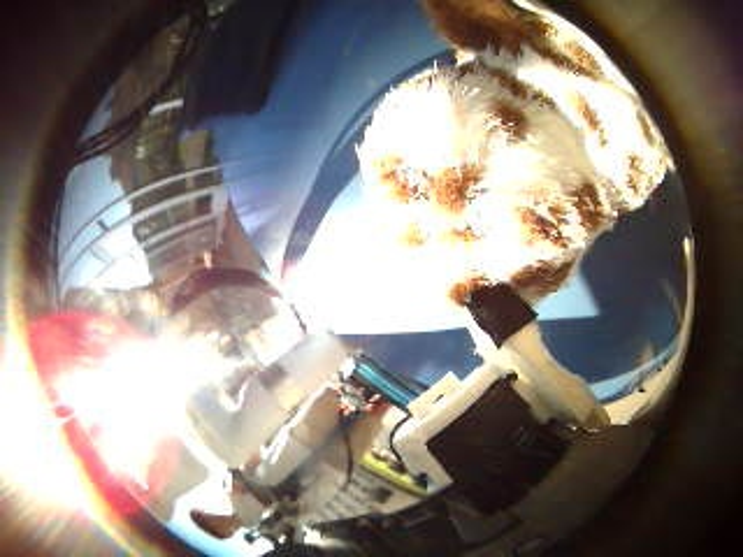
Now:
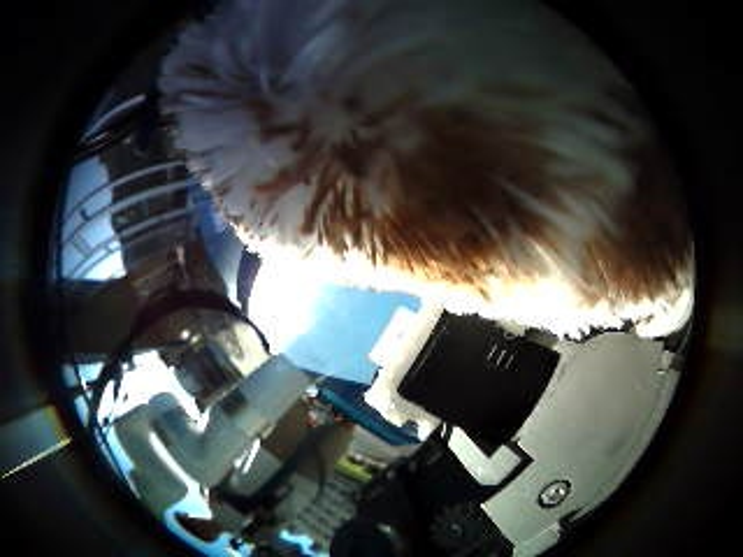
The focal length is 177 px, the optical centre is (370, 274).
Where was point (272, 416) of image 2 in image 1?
[311, 389]
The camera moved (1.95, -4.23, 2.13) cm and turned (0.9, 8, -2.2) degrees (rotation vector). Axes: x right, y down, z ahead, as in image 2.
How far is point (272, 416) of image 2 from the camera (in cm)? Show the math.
In image 1: (311, 389)
Lens distortion: too large to triangulate
Depth by eye ≈ 21.6 cm
